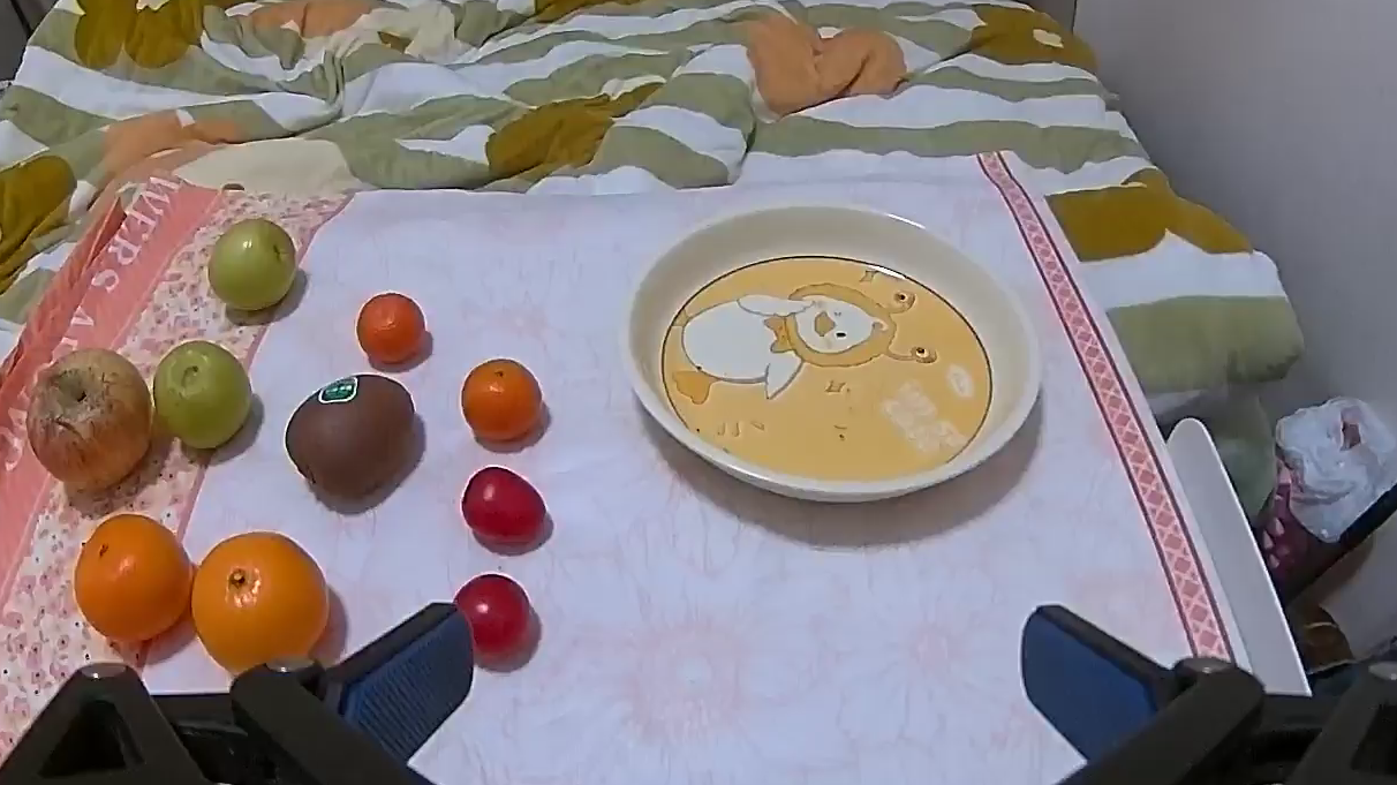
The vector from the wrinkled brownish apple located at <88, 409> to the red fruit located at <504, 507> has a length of two hundred twenty-six millimetres.
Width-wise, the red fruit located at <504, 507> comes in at thirty-seven millimetres.
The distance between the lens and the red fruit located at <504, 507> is three hundred forty-eight millimetres.
